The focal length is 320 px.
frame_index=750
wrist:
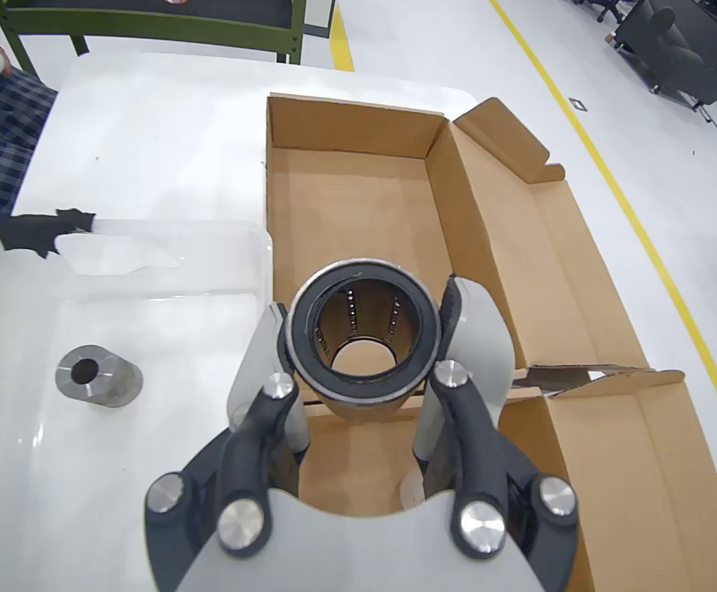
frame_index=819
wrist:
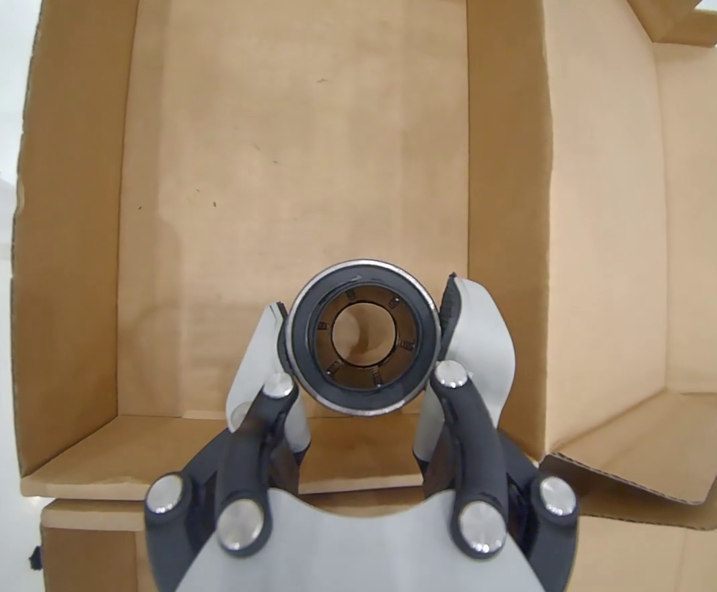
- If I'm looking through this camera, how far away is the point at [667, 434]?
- About 6.4 inches
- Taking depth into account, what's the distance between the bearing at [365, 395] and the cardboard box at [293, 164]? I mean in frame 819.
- About 5.7 inches
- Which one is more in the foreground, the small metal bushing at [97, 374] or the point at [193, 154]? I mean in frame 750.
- The small metal bushing at [97, 374]
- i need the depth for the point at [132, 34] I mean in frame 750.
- About 28.5 inches
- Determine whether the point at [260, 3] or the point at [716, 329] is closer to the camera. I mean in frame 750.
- The point at [260, 3]
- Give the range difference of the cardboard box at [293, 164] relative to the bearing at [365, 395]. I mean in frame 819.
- About 3.4 inches
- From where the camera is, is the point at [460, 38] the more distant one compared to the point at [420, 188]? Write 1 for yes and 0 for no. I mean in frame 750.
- 1
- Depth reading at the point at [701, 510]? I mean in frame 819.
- About 4.3 inches
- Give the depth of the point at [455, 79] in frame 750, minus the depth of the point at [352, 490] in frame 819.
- 63.8 inches
